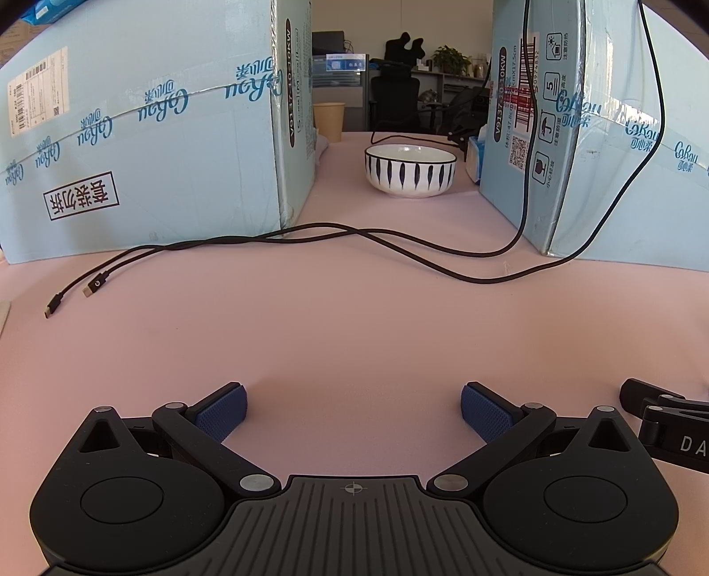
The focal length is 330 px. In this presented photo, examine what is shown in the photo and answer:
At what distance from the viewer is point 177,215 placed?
26.2 cm

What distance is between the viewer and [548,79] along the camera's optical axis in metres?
0.198

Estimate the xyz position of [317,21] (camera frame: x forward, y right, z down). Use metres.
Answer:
(2.530, -0.408, -3.013)

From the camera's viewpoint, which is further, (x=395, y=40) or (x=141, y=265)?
(x=395, y=40)

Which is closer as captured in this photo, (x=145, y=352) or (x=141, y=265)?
(x=145, y=352)

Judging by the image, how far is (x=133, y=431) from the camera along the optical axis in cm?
7.9

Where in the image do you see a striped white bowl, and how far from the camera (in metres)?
(410, 171), 0.330 metres

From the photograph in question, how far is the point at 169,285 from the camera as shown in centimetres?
22.8

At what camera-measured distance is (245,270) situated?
24.2cm

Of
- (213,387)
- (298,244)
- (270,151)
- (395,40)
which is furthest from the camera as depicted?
(395,40)

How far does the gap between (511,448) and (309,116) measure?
14.55 inches

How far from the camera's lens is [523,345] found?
179 millimetres

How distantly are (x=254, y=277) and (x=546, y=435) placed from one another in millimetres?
211

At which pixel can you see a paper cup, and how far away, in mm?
[329,121], 646 mm

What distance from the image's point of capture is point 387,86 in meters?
2.496

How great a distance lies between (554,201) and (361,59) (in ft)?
6.454

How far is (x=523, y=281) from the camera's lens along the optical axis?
0.768ft

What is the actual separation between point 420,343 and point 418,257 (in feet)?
0.273

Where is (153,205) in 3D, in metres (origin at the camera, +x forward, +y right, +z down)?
(0.255, -0.187, -0.092)
